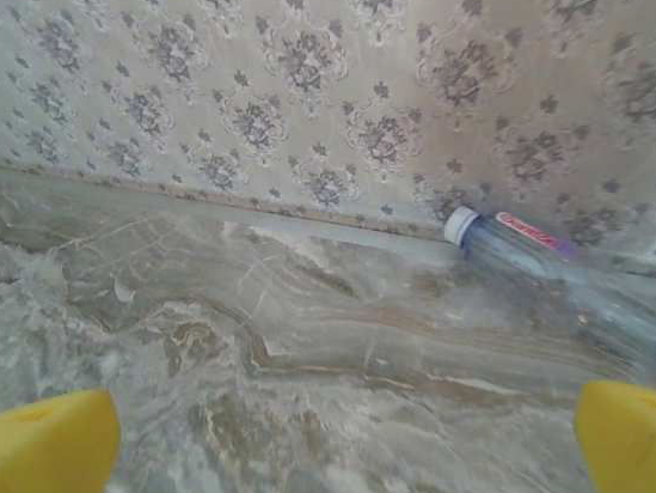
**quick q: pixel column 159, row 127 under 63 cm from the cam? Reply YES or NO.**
YES.

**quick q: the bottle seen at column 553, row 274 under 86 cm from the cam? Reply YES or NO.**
YES.

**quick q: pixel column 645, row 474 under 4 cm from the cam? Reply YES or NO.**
NO.

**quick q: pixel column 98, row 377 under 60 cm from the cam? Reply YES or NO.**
YES.

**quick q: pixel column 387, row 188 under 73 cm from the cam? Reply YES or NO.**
YES.

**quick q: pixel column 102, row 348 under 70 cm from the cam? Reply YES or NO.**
YES.

